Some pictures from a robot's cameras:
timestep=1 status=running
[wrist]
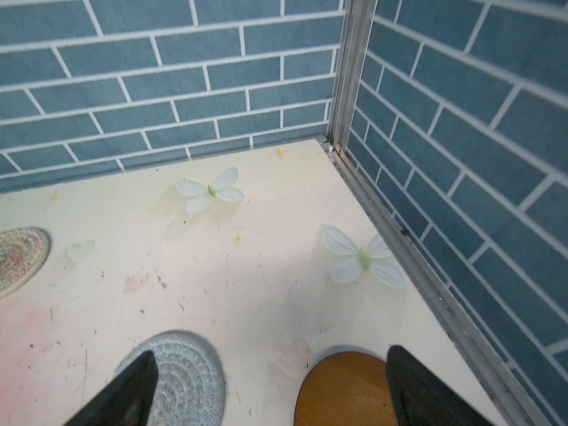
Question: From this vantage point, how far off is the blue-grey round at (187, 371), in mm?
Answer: 216mm

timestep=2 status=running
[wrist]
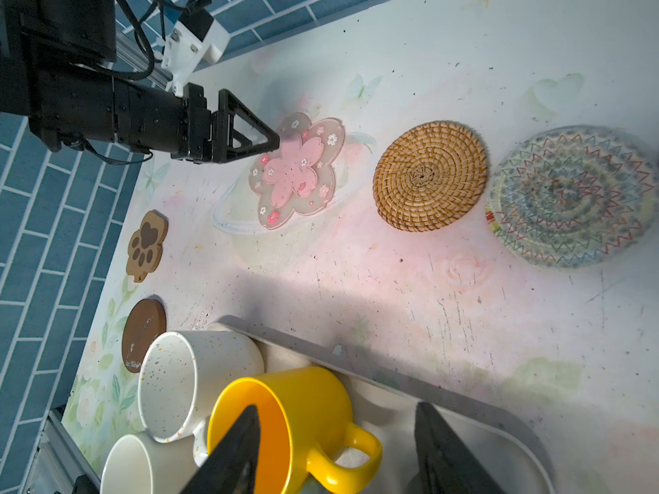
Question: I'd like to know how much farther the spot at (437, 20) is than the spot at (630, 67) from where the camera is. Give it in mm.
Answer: 101mm

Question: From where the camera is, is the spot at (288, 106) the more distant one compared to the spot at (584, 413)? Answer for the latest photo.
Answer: yep

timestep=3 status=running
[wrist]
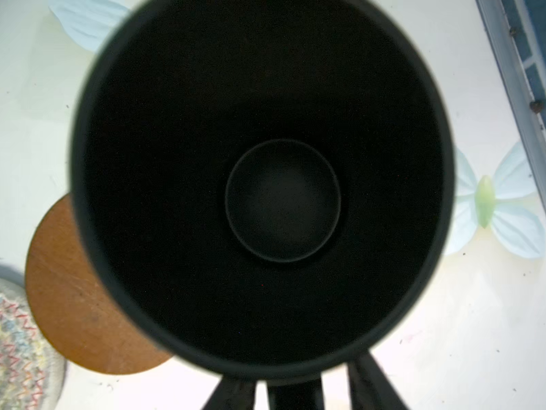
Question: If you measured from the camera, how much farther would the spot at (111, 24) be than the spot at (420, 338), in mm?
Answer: 26mm

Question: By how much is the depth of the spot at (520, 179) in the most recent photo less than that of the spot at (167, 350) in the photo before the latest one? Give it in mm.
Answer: 146mm

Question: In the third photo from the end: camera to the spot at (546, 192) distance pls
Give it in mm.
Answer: 217mm

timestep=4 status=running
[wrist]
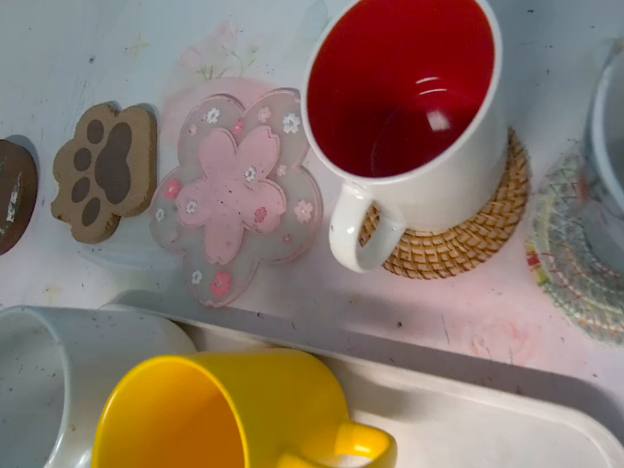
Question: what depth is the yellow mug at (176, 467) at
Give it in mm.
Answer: 192mm

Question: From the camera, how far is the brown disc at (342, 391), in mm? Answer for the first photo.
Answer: 206mm

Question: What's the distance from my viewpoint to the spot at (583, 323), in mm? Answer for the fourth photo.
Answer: 171mm

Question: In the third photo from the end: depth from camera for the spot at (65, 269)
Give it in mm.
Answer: 572mm

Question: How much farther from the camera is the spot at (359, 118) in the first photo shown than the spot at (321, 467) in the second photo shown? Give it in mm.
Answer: 290mm

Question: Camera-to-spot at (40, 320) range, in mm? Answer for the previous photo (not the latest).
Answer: 152mm

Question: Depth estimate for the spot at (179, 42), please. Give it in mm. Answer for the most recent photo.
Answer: 383mm

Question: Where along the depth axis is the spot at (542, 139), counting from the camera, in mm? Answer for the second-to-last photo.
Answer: 185mm

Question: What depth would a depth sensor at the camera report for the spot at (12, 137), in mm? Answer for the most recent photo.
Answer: 484mm

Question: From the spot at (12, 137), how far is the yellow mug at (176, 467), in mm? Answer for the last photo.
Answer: 430mm

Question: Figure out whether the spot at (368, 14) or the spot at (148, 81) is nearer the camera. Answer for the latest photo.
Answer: the spot at (368, 14)

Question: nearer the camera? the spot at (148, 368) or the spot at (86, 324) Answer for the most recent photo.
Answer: the spot at (148, 368)

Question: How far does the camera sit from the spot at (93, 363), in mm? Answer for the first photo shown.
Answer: 215mm

